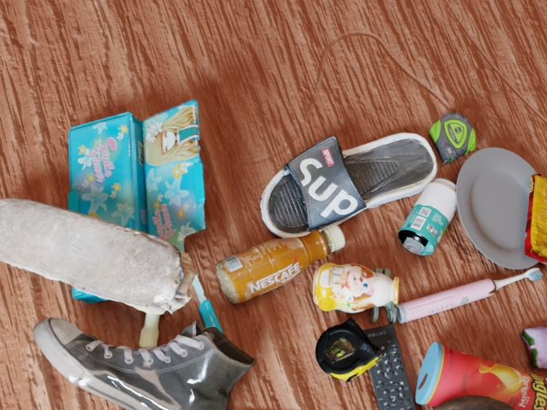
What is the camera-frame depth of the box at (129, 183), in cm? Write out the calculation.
Edges: (181, 104), (181, 249)
Real size across the line of sight ≈ 17.5 cm
Size in the image = 249 − 104 = 145 px
Focal length ≈ 750 px
Distance = focal length × real size / size in the image = 750 × 17.5 / 145 = 90.5 cm
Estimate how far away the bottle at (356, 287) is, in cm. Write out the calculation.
Edges: (312, 286), (398, 292)
Real size across the line of sight ≈ 11.0 cm
Size in the image = √((398 − 312)² + (292 − 286)²) = 86 px
Distance = focal length × real size / size in the image = 750 × 11.0 / 86 = 95.9 cm
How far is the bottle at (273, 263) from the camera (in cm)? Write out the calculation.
Edges: (220, 285), (344, 235)
Real size across the line of sight ≈ 17.0 cm
Size in the image = √((344 − 220)² + (285 − 235)²) = 134 px
Distance = focal length × real size / size in the image = 750 × 17.0 / 134 = 95.1 cm
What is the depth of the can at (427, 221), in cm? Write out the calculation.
Edges: (450, 181), (410, 252)
Real size across the line of sight ≈ 11.1 cm
Size in the image = √((450 − 410)² + (252 − 181)²) = 81 px
Distance = focal length × real size / size in the image = 750 × 11.1 / 81 = 102.8 cm
